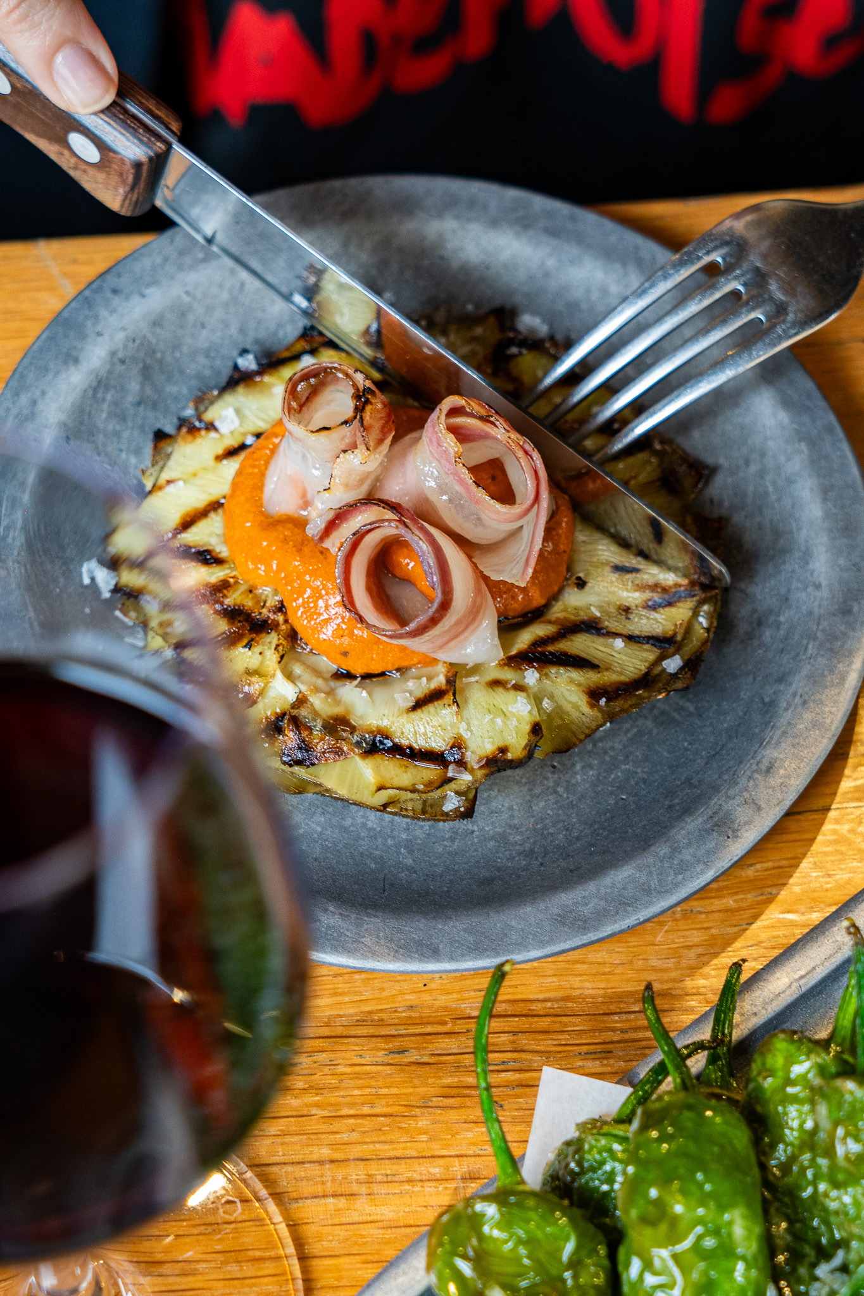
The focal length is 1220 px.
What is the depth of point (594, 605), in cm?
25.8
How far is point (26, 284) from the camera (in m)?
0.311
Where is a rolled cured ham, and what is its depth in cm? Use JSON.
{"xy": [461, 495], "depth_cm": 23.8}
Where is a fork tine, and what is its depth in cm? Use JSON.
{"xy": [638, 302], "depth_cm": 26.5}
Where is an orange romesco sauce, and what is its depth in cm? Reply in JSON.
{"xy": [318, 567], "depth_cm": 24.4}
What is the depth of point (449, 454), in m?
0.234
